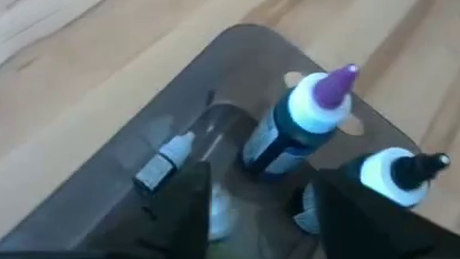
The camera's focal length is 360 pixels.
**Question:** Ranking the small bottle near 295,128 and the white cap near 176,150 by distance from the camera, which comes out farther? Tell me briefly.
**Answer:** Looks like the white cap.

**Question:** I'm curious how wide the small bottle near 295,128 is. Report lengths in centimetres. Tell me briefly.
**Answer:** roughly 3.3 cm

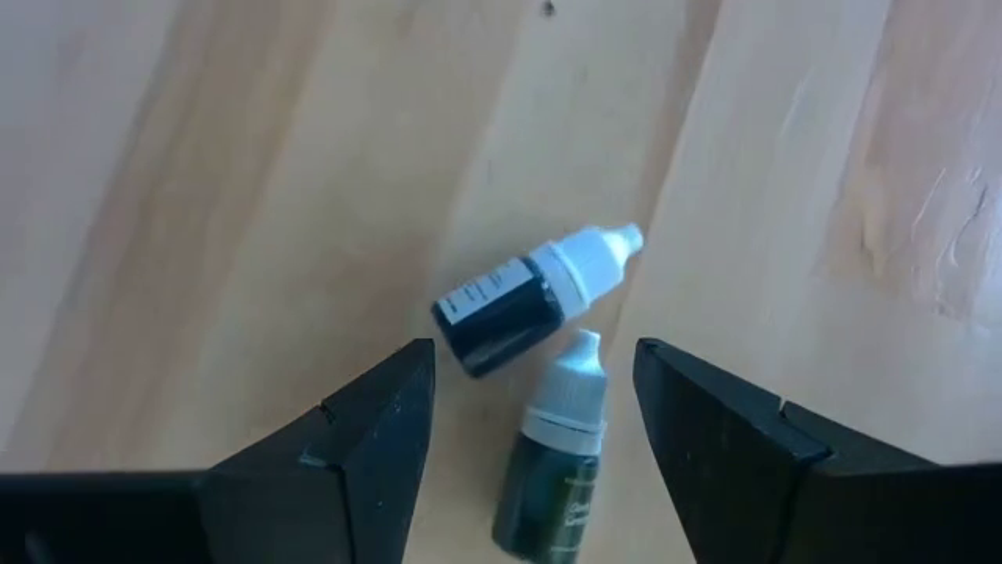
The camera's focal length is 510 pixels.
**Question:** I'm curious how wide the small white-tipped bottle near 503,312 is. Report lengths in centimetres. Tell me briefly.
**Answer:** roughly 1.5 cm

